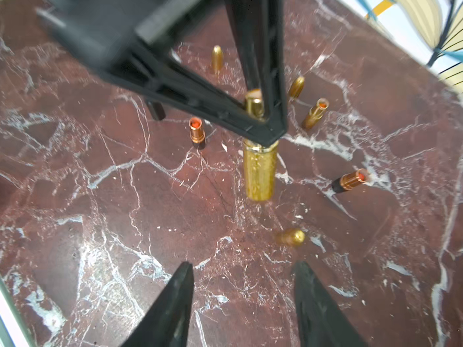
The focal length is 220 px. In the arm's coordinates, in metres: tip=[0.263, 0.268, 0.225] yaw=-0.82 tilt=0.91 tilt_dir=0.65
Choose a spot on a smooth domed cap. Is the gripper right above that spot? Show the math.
Smooth domed cap: at (291, 236)
Going straight down, the gripper lands at: (222, 262)
Gap right in the image ≈ 0.073 m
Gap up in the image ≈ 0.027 m
Image right, in the arm's axes = (cos(yaw), sin(yaw)) = (cos(-0.82), sin(-0.82)) = (0.682, -0.731)
Image up, in the arm's axes = (-sin(yaw), cos(yaw)) = (0.731, 0.682)
Move = gap right × image right + gap up × image up = 0.073 × (0.682, -0.731) + 0.027 × (0.731, 0.682) = (0.070, -0.035) m
New position = tip + move = (0.263, 0.268) + (0.070, -0.035) = (0.333, 0.233) m
Length of the move = √(0.070² + (-0.035)²) = 0.078 m
Lined up (within 0.02 m)? 0.078 ≥ 0.02, so no
